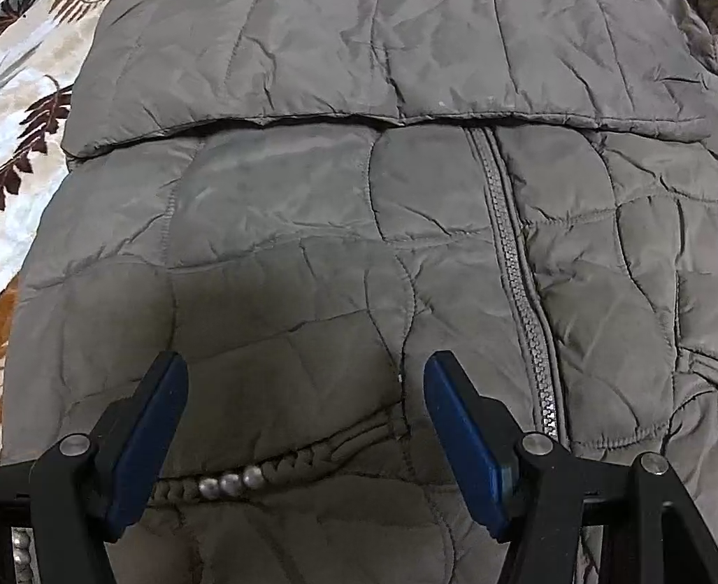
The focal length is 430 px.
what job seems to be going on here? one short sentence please it looks like a quilted jacket is being folded or laid out.
How far do you reckon the zipper at x=521, y=282 is from the grey-olive quilted hooded jacket at x=381, y=212? 6.6 cm
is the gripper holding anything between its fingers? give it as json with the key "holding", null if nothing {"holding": null}
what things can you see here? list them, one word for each jacket, zipper, beads, blanket, gripper
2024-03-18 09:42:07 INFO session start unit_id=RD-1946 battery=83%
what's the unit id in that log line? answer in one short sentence the unit id is RD-1946.
